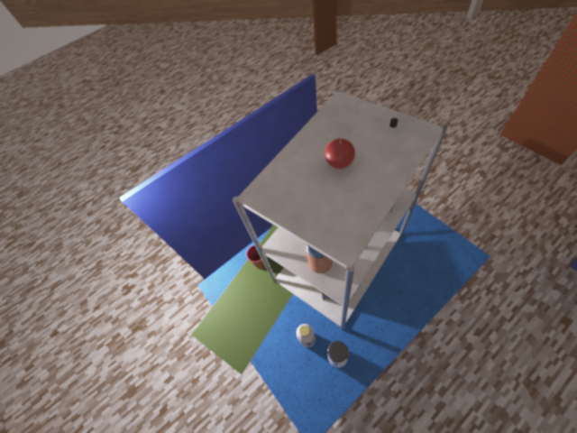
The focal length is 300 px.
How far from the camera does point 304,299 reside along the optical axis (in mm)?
1068

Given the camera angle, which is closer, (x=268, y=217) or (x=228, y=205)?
(x=268, y=217)

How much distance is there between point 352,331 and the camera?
3.297ft

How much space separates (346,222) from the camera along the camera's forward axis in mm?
608

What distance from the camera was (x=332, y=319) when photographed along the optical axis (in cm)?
102.0

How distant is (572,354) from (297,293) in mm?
1432

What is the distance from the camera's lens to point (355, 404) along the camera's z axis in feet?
4.75

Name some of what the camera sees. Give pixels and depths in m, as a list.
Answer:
- bottle [306,336]: 0.890 m
- jar [338,354]: 0.851 m

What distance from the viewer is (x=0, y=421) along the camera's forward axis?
5.262 feet

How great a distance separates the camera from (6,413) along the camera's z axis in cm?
162.1

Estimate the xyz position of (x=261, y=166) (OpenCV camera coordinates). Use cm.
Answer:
(-12.6, -23.0, 138.6)

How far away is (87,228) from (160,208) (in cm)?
144.5

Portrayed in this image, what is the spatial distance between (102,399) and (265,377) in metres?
1.20

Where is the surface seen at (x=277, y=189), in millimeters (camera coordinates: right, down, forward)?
(-25, -59, 672)

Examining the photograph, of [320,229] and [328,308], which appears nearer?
[320,229]

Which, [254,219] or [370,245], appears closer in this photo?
[370,245]

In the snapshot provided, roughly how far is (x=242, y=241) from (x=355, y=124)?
1098mm

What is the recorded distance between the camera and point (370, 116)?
2.478 ft
